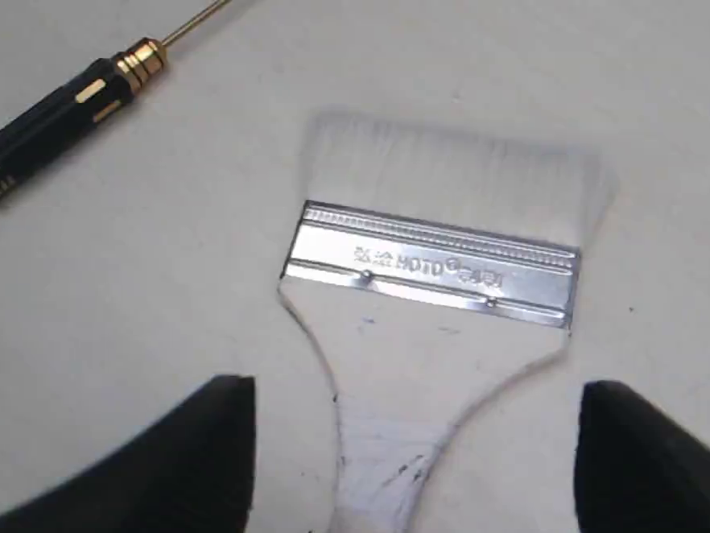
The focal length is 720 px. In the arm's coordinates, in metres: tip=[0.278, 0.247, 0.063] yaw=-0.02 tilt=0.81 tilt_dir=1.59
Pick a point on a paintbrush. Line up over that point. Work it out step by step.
Paintbrush: at (436, 323)
Going straight down, the gripper lands at: (424, 504)
Error right in the picture ≈ 0.003 m
Error up in the picture ≈ 0.056 m
Picture right, in the arm's axes = (cos(yaw), sin(yaw)) = (cos(-0.02), sin(-0.02)) = (1.000, -0.020)
Picture up, in the arm's axes = (-sin(yaw), cos(yaw)) = (0.020, 1.000)
Move = error right * picture right + error up * picture up = 0.003 * (1.000, -0.020) + 0.056 * (0.020, 1.000) = (0.004, 0.056) m
Goal = tip + move = (0.278, 0.247) + (0.004, 0.056) = (0.282, 0.303) m
Distance to move = sqrt(0.004^2 + 0.056^2) = 0.056 m
Lined up to begin with (within 0.02 m)? 0.056 >= 0.02, so no
